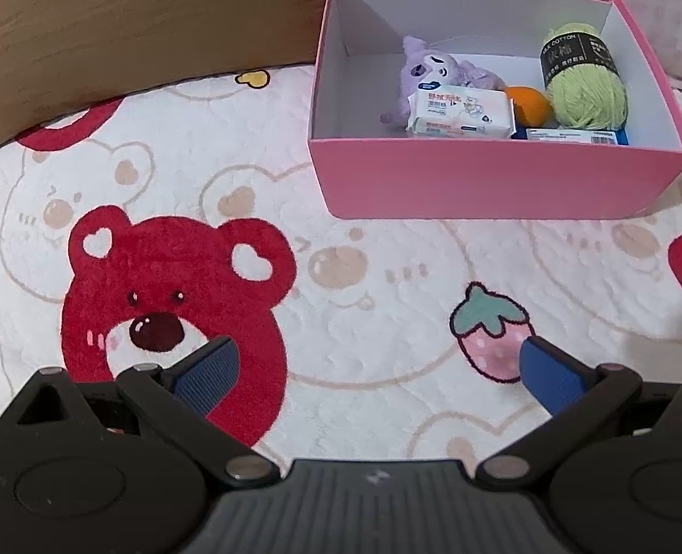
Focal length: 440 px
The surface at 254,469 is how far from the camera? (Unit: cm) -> 6.5cm
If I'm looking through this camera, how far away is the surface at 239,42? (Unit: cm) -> 38.6cm
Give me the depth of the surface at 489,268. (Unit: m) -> 0.335m
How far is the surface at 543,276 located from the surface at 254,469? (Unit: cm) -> 31.8cm
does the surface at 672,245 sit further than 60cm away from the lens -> No
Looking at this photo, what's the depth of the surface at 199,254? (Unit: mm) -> 363mm
